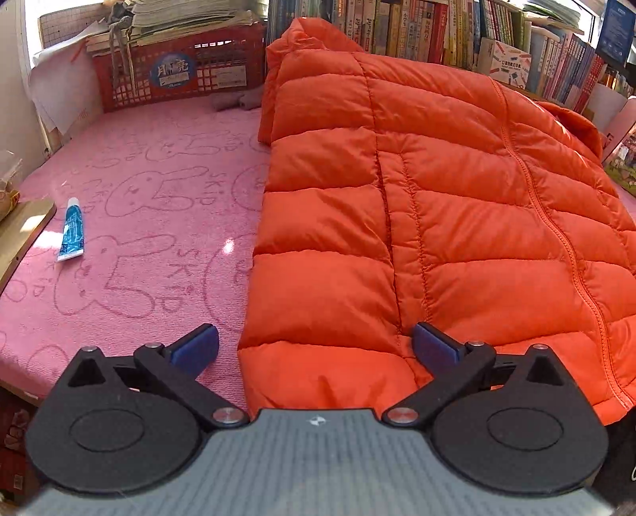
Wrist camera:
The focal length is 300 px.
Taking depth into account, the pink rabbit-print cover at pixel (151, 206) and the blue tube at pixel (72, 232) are 84mm apart.
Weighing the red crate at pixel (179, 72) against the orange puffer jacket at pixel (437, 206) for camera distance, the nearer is the orange puffer jacket.
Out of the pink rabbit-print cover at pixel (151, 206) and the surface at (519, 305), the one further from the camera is the pink rabbit-print cover at pixel (151, 206).
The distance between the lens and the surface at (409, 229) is 174mm.
